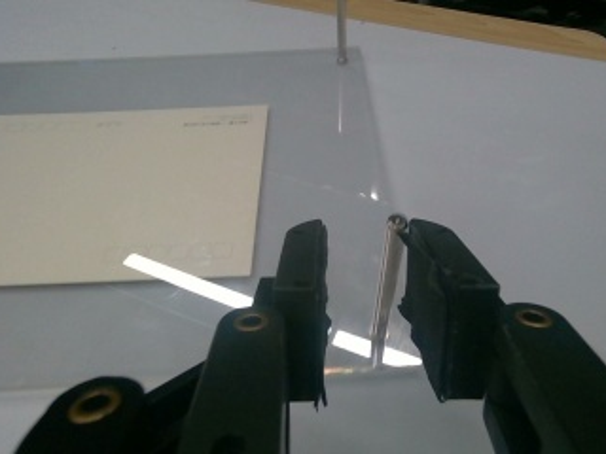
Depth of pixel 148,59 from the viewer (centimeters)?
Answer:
That's 32.2 cm.
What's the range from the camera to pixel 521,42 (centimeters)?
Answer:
The depth is 35.0 cm.
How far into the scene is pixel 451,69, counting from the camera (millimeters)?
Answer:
Maybe 294 mm.
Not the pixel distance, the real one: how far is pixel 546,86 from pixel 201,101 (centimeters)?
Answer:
Roughly 23.8 cm in a straight line.
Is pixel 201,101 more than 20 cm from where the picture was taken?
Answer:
yes
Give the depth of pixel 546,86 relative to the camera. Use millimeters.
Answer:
Its depth is about 274 mm.
